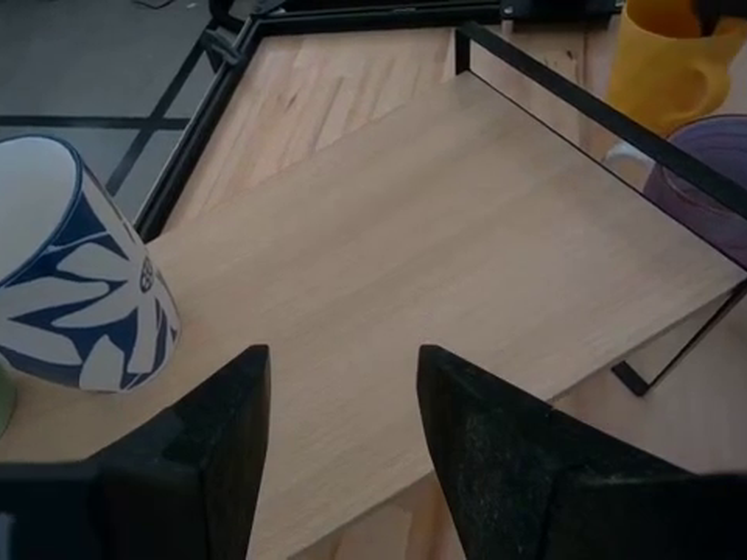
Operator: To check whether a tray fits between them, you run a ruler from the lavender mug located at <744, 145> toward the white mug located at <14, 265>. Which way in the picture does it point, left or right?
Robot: left
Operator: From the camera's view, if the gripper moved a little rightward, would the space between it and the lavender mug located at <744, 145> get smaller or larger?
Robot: smaller
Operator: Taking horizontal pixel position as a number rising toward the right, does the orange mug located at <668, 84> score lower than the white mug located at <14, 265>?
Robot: no
